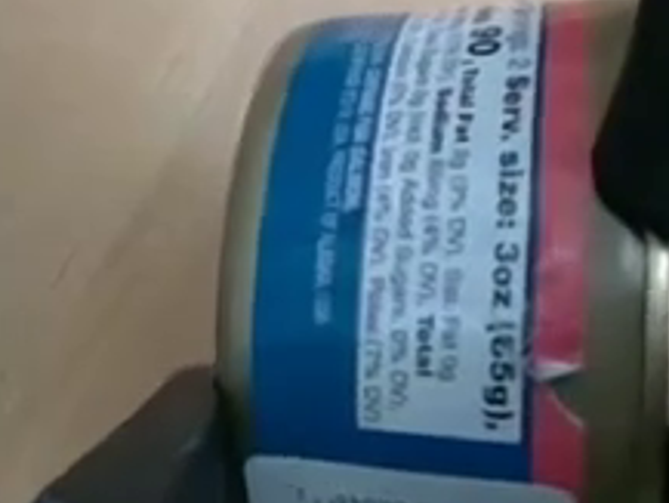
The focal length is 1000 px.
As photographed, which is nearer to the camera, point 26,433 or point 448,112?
point 448,112

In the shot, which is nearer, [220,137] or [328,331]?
[328,331]

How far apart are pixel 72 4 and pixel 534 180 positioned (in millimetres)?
91

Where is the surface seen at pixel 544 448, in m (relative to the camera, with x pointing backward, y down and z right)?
(-0.090, 0.018, 0.019)

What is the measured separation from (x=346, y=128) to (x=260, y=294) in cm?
1.9

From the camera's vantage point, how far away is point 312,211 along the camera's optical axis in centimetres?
9.8

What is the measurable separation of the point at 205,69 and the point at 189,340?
0.150 feet

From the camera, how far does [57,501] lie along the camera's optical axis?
7.4cm

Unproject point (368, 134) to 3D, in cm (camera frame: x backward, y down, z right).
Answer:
(-10.0, -1.2, 0.3)

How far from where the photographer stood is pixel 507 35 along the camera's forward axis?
4.08 inches

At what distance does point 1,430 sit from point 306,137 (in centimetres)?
6.5

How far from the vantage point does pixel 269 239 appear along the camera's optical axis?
99 millimetres

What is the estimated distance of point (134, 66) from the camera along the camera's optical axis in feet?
0.52

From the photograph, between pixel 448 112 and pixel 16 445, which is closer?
pixel 448 112

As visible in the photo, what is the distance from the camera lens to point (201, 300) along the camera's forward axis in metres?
0.16

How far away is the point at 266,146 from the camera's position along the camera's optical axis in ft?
0.34

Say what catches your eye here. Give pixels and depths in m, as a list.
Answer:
- blue-and-red tin [426, 328]: 0.092 m

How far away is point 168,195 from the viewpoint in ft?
0.52
